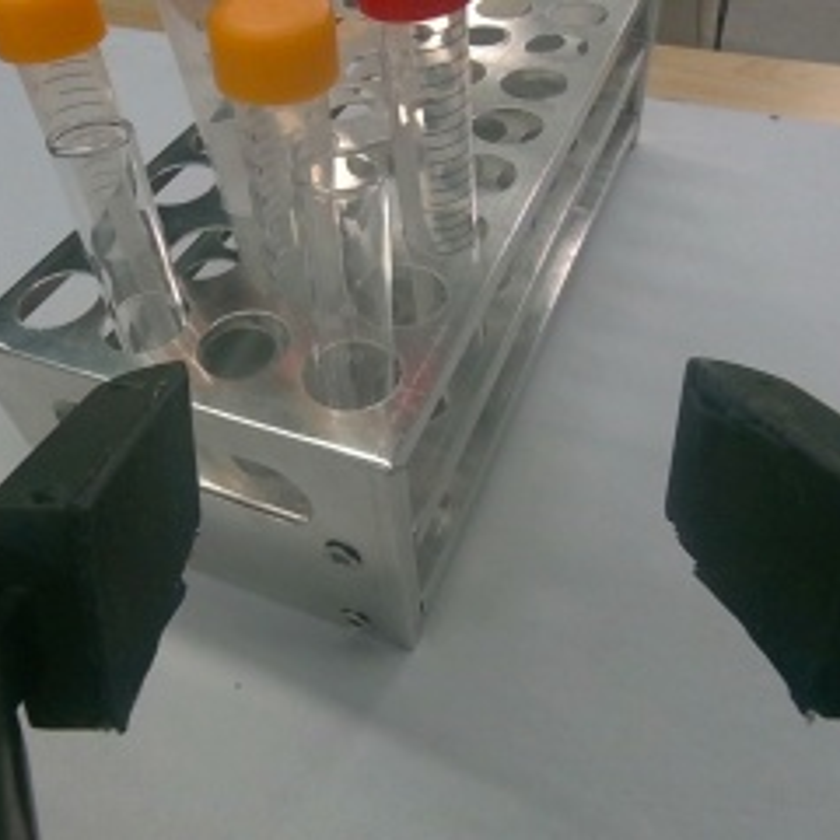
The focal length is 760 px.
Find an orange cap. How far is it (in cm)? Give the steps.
Pixel: (274, 54)
Edge pixels: (211, 52), (337, 52)
Size in the image = 337 - 211 = 126 px
Actual size ≈ 2.0 cm
Depth = focal length · actual size / size in the image = 760 · 2.0 / 126 = 12.1 cm
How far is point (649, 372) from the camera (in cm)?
23.6
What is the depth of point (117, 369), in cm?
15.1
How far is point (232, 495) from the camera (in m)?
0.164
